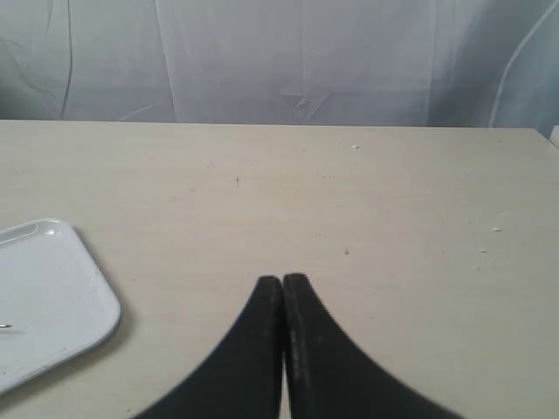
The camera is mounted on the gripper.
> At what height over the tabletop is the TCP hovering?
17.2 cm.
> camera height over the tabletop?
26.3 cm.
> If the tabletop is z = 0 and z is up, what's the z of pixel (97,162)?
0.0 cm.
